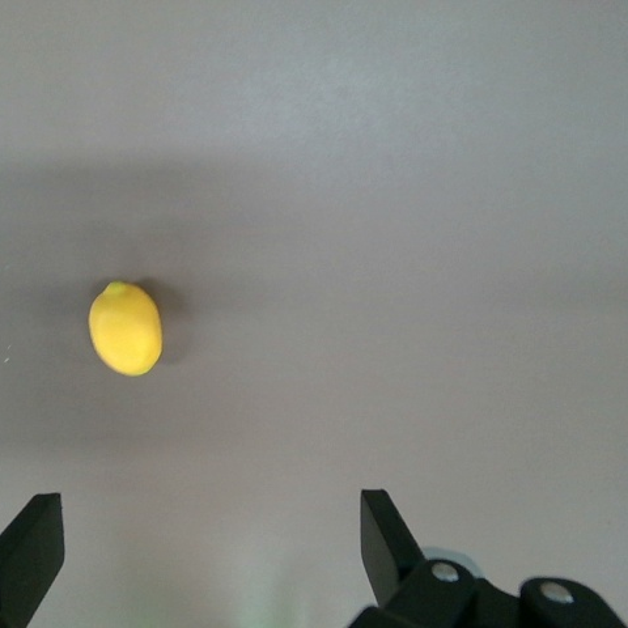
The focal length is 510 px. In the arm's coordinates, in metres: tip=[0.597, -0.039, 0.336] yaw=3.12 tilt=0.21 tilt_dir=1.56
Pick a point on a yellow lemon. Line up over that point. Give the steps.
Yellow lemon: pixel (124, 319)
Spot straight below the gripper: (229, 265)
Gap right in the image ≈ -0.091 m
Gap up in the image ≈ -0.036 m
Image right, in the arm's axes = (cos(yaw), sin(yaw)) = (cos(3.12), sin(3.12)) = (-1.000, 0.022)
Image up, in the arm's axes = (-sin(yaw), cos(yaw)) = (-0.022, -1.000)
Move = gap right × image right + gap up × image up = -0.091 × (-1.000, 0.022) + (-0.036) × (-0.022, -1.000) = (0.092, 0.034) m
Target = tip + move = (0.597, -0.039) + (0.092, 0.034) = (0.689, -0.005) m
Length of the move = √(0.092² + 0.034²) = 0.098 m
Lined up already (within 0.02 m)? 0.098 ≥ 0.02, so no
